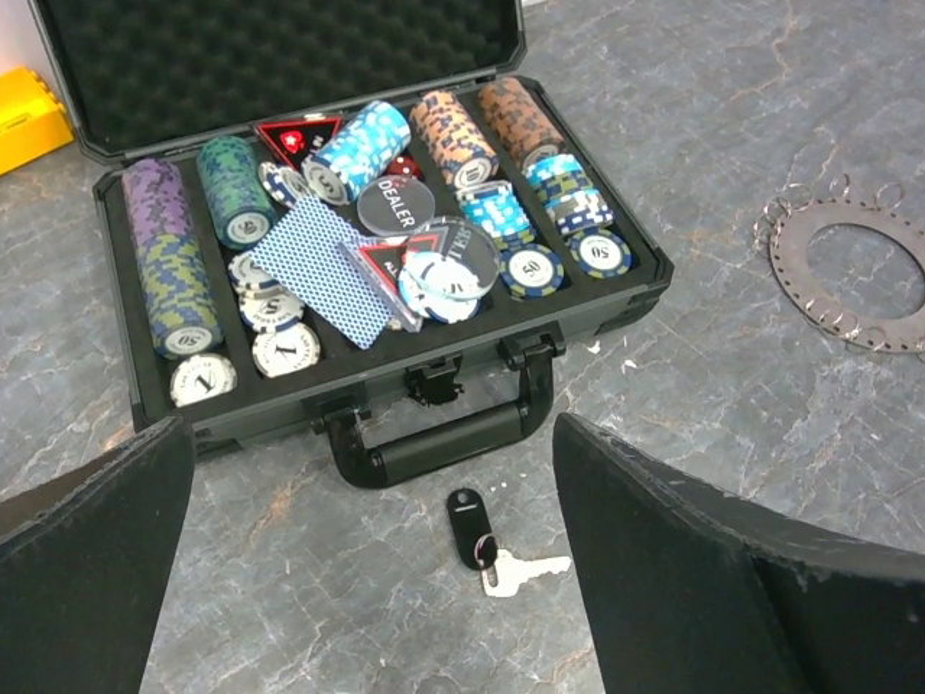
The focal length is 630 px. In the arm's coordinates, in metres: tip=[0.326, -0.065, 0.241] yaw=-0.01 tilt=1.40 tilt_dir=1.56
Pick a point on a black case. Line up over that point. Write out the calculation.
Black case: pixel (178, 71)
Spot straight below the gripper: (376, 588)
Offset right in the image ~ -0.134 m
Offset up in the image ~ 0.325 m
Image right, in the arm's axes = (cos(yaw), sin(yaw)) = (cos(-0.01), sin(-0.01)) = (1.000, -0.010)
Image up, in the arm's axes = (-sin(yaw), cos(yaw)) = (0.010, 1.000)
Move = offset right * image right + offset up * image up = -0.134 * (1.000, -0.010) + 0.325 * (0.010, 1.000) = (-0.131, 0.326) m
Goal = tip + move = (0.326, -0.065) + (-0.131, 0.326) = (0.195, 0.261) m
Length of the move = sqrt((-0.131)**2 + 0.326**2) = 0.351 m
Already lined up (within 0.02 m)? 0.351 >= 0.02, so no
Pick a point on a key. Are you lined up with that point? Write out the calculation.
Key: pixel (510, 571)
Spot straight below the gripper: (376, 588)
Offset right in the image ~ 0.076 m
Offset up in the image ~ 0.008 m
Image right, in the arm's axes = (cos(yaw), sin(yaw)) = (cos(-0.01), sin(-0.01)) = (1.000, -0.010)
Image up, in the arm's axes = (-sin(yaw), cos(yaw)) = (0.010, 1.000)
Move = offset right * image right + offset up * image up = 0.076 * (1.000, -0.010) + 0.008 * (0.010, 1.000) = (0.076, 0.007) m
Goal = tip + move = (0.326, -0.065) + (0.076, 0.007) = (0.402, -0.058) m
Length of the move = sqrt(0.076**2 + 0.007**2) = 0.076 m
Lined up (within 0.02 m)? 0.076 >= 0.02, so no
